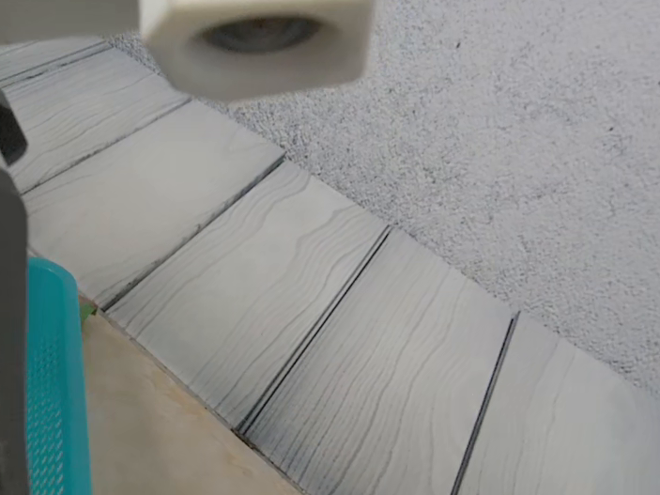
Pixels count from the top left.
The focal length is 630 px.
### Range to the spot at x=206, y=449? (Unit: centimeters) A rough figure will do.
57 cm

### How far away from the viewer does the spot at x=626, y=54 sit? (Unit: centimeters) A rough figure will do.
49 cm

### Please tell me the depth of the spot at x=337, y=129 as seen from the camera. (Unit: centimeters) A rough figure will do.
59 cm

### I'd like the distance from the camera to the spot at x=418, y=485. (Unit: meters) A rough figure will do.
0.55 m

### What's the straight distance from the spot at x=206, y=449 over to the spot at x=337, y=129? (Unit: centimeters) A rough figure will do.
29 cm

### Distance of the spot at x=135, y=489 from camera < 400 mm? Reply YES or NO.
NO

